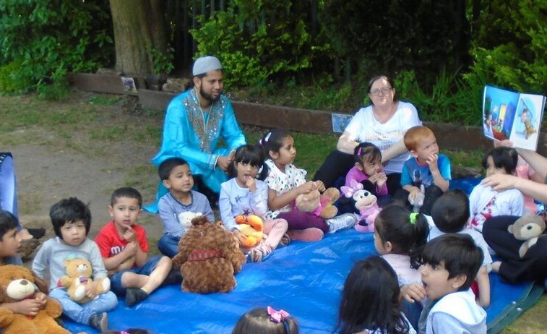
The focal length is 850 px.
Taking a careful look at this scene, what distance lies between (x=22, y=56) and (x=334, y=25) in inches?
196

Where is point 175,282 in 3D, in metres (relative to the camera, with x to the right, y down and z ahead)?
(-0.59, 0.70, 5.14)

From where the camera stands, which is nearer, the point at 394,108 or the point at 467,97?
the point at 394,108

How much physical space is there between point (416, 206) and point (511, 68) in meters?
2.36

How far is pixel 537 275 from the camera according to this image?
5026 millimetres

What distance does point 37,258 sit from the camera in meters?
4.75

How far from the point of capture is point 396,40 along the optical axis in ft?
29.6

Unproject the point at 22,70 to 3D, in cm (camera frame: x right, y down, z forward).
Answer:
(-346, -132, 1200)

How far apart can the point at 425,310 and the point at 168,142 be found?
2.83 meters

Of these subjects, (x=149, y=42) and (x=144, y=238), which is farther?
(x=149, y=42)

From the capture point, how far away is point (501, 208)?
17.6ft

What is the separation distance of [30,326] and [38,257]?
613 mm

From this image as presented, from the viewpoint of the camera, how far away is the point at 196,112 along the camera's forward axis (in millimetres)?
6441

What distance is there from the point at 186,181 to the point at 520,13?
3.81 metres

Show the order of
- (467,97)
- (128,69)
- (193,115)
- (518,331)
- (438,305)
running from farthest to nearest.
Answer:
(128,69) → (467,97) → (193,115) → (518,331) → (438,305)

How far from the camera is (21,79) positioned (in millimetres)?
11966

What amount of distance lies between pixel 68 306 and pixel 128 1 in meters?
7.42

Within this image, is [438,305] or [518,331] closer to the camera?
[438,305]

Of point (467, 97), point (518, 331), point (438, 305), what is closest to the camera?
point (438, 305)

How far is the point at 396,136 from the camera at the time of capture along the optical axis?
6.51m

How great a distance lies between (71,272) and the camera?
4.64 m

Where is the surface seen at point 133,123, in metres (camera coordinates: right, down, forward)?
(-1.69, -0.52, 10.41)

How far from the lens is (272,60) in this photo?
10.5m
